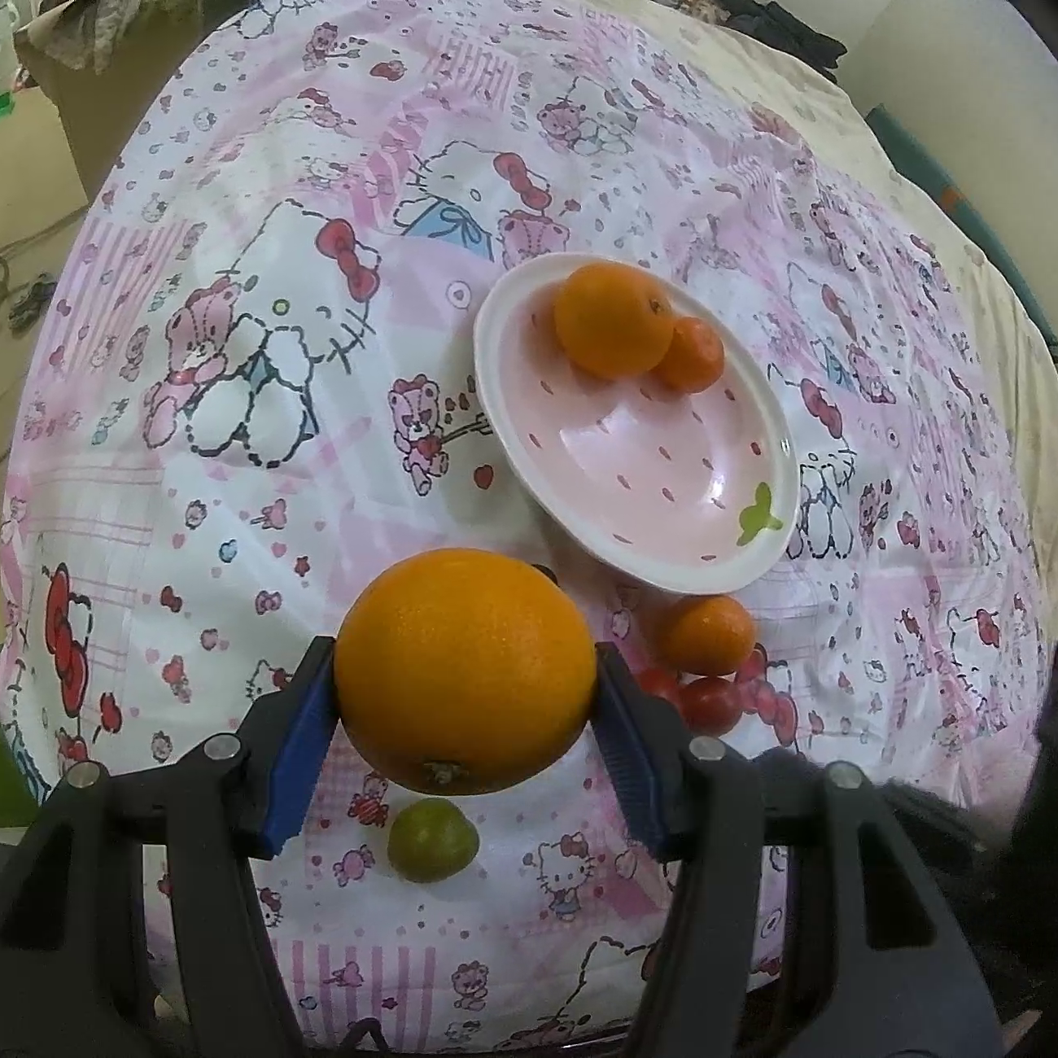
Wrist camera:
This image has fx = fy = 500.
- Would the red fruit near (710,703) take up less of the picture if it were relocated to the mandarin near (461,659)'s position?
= no
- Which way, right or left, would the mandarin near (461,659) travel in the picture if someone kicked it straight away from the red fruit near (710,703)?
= left
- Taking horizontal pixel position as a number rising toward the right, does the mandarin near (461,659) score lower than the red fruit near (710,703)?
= yes
